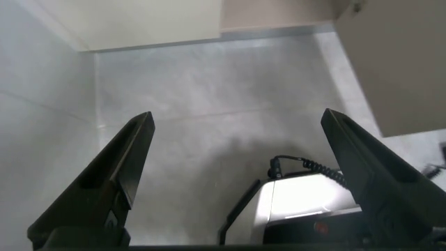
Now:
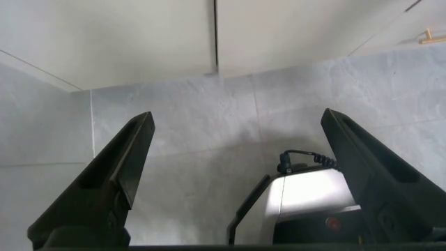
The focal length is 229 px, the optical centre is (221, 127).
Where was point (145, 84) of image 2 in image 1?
[149, 51]
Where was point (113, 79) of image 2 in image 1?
[122, 35]
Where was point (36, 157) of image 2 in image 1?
[47, 101]
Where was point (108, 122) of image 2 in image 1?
[112, 85]
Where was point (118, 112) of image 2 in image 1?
[122, 76]
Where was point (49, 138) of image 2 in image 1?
[59, 87]
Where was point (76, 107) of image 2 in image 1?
[83, 66]
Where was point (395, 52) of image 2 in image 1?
hidden
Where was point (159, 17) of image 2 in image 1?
out of view
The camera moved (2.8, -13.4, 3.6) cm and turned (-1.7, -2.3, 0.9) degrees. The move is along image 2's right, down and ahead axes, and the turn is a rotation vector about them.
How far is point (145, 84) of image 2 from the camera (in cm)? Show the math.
Same point in image 1: (149, 51)
Lens distortion: small
With the camera's turn undone = (149, 51) rotated by (1.7, 2.3, -0.9) degrees = (157, 45)
Parallax in y = 45 − 84 = -39 px
Pixels from centre = 45 − 127 = -82 px
Depth = (focal length × move down − pixels from centre × move ahead) / parallax = (229 × (-13.4) − (-82) × 3.6) / (-39) = (-3068.6 − (-295.2)) / (-39) = -2773.4 / (-39) = 71.1 cm
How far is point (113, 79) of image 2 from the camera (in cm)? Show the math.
Same point in image 1: (122, 35)
Lens distortion: small
With the camera's turn undone = (122, 35) rotated by (1.7, 2.3, -0.9) degrees = (130, 30)
Parallax in y = 30 − 79 = -49 px
Pixels from centre = 30 − 127 = -97 px
Depth = (focal length × move down − pixels from centre × move ahead) / parallax = (229 × (-13.4) − (-97) × 3.6) / (-49) = (-3068.6 − (-349.2)) / (-49) = -2719.4 / (-49) = 55.5 cm
